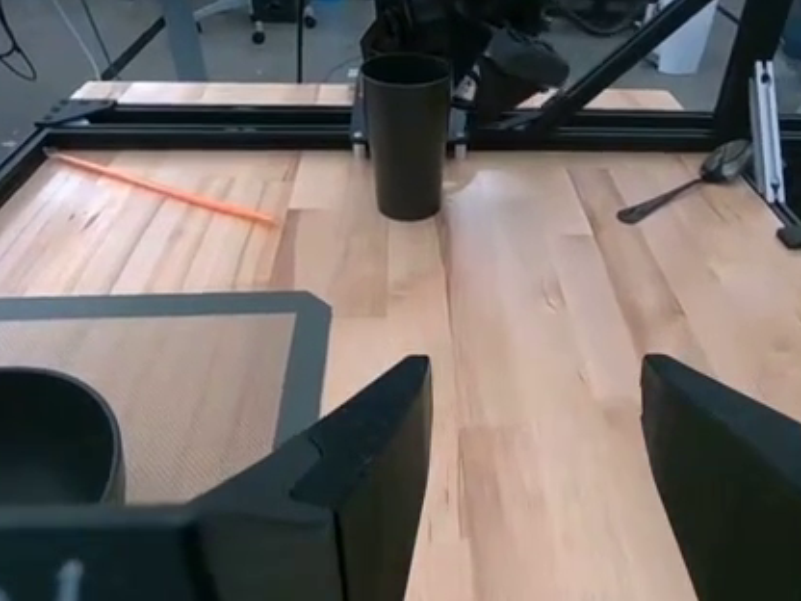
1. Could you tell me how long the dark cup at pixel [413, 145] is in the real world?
14.5 centimeters.
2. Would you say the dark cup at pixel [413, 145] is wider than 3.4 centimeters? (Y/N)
Y.
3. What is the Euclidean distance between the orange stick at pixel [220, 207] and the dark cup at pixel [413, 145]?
18.8 centimeters.
